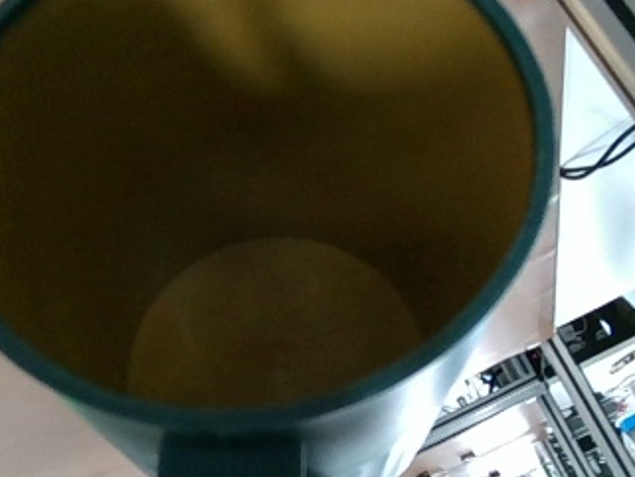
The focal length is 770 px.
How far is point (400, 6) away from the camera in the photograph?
0.127m

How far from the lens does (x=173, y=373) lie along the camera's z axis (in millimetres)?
175

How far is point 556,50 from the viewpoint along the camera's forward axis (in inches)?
27.47

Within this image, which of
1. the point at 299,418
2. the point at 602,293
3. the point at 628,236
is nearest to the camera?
the point at 299,418

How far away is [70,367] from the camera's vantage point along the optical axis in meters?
0.132

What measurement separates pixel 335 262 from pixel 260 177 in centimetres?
3.2

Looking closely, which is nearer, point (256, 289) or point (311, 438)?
point (311, 438)

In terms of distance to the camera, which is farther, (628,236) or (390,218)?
(628,236)

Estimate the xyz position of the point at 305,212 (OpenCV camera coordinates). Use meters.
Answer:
(-0.003, -0.006, 0.183)

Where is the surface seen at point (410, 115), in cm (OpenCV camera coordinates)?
(1.7, -2.3, 14.6)

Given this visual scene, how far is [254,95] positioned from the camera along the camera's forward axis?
0.151 metres

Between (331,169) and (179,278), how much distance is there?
0.046m

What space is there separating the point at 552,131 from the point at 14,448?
3.255 feet

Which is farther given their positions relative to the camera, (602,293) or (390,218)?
(602,293)

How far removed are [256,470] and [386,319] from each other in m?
0.096

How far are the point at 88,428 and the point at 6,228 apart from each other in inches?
37.84

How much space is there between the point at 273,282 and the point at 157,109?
0.060 meters

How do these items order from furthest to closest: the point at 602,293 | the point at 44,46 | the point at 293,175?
the point at 602,293
the point at 293,175
the point at 44,46

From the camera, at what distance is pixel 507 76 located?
11.7 cm

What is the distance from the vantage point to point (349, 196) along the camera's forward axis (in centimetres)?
17.5

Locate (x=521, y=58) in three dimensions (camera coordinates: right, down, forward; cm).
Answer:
(2.9, -2.5, 11.2)

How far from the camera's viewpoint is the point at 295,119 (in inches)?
6.22

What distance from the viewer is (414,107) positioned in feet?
0.470
